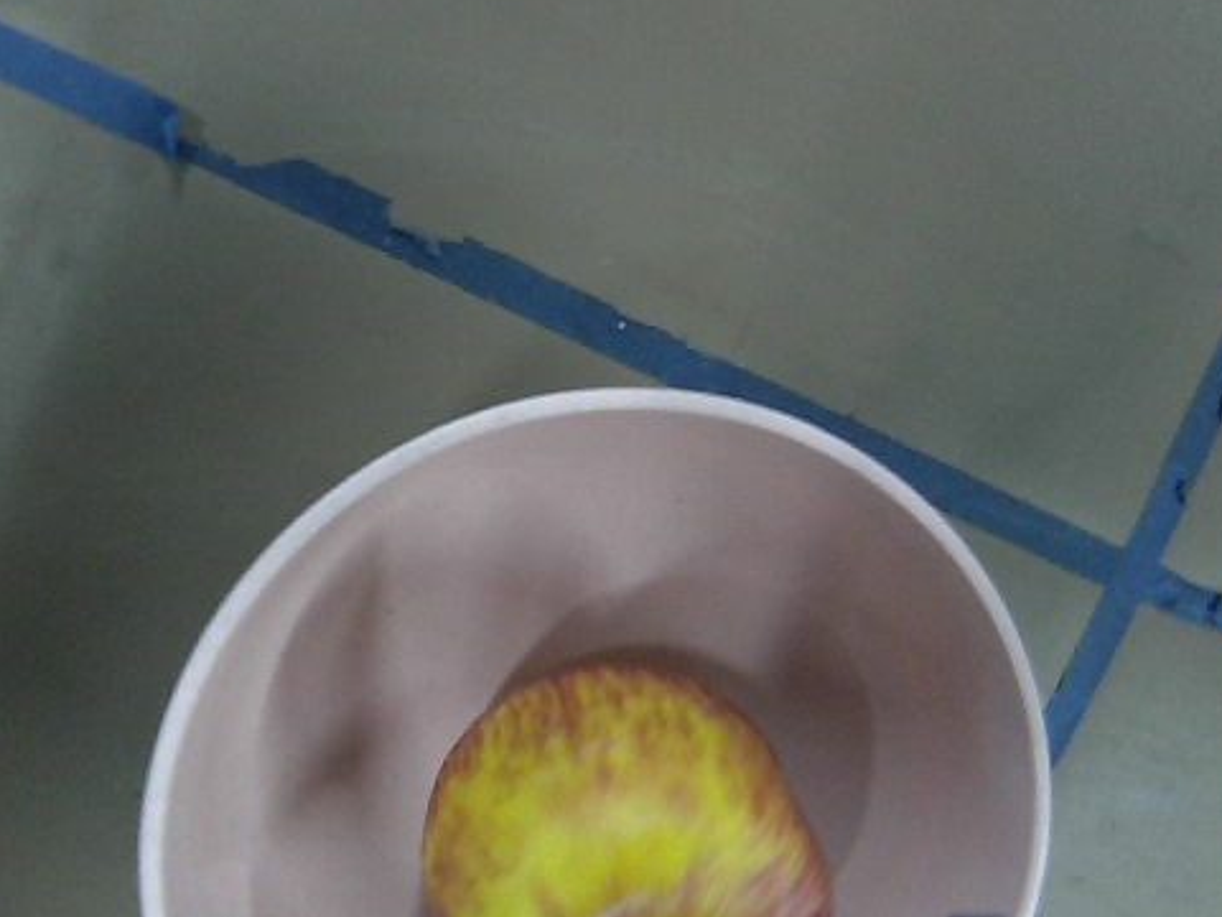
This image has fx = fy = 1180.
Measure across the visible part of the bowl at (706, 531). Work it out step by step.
Actual size ≈ 14.7 cm
Edge pixels: (151, 765), (1047, 765)
Size in the image = 1047 − 151 = 896 px
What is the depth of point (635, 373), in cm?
24.6
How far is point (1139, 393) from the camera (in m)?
0.265
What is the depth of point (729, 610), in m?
0.249
